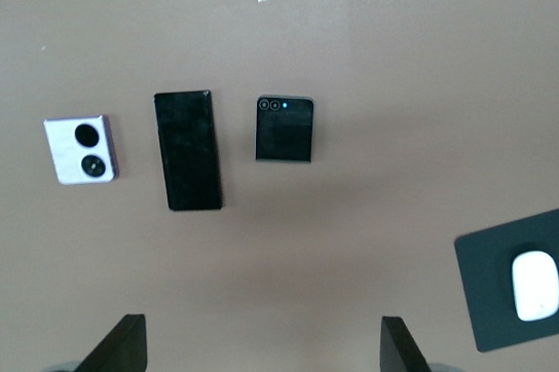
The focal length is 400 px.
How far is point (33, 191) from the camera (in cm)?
53.9
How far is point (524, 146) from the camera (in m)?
0.51
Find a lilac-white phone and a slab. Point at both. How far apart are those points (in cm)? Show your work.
Lilac-white phone: at (80, 150), depth ≈ 50.5 cm
Slab: at (188, 150), depth ≈ 51.0 cm
Offset across the image ≈ 13.7 cm
Depth offset = 51.0 − 50.5 = 0.5 cm
Distance = √(offset across the image² + depth offset²) = √(13.7² + 0.5²) = 13.7 cm
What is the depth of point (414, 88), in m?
0.49
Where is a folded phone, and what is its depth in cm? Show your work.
Pixel: (285, 128)
Opposite edges: (282, 161), (286, 97)
Apparent size = √((286 − 282)² + (161 − 97)²) = 64 px
Actual size ≈ 8.3 cm
Distance from the camera = focal length × actual size ÷ apparent size = 400 × 8.3 ÷ 64 = 51.9 cm
